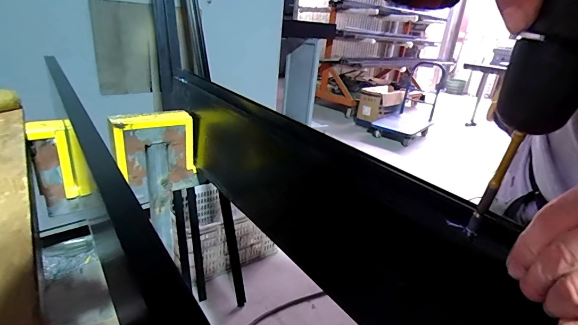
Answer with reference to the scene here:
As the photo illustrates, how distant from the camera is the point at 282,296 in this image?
1.410m

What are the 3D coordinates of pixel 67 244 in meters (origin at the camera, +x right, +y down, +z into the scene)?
(-0.997, 0.368, 1.495)

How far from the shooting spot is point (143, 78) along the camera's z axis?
141.7 centimetres

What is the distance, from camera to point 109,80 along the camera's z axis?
126.6 centimetres

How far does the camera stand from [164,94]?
1374 mm

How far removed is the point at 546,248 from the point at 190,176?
0.540 metres

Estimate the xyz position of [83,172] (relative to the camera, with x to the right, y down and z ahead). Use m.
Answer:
(-0.314, 0.016, 0.507)

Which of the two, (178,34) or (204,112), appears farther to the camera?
(178,34)

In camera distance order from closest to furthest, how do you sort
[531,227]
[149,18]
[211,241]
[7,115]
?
[531,227] → [7,115] → [149,18] → [211,241]

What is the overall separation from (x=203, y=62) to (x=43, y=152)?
3.760ft

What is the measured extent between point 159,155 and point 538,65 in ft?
1.715

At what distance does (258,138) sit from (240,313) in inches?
36.73

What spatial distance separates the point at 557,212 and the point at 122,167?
54.3 cm

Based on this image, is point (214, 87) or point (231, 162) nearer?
point (214, 87)

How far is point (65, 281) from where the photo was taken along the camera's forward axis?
1.378 meters

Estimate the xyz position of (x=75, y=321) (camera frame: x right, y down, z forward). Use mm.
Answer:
(-770, 572, 1195)

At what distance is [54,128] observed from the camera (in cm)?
46.5

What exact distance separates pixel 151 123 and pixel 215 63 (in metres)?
1.212

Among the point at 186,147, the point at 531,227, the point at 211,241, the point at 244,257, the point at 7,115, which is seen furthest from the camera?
the point at 244,257

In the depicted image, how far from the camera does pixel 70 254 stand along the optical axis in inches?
60.74

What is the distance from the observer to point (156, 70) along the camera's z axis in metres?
1.339

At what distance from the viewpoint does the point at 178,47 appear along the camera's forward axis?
1339 mm

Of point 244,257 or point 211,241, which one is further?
point 244,257
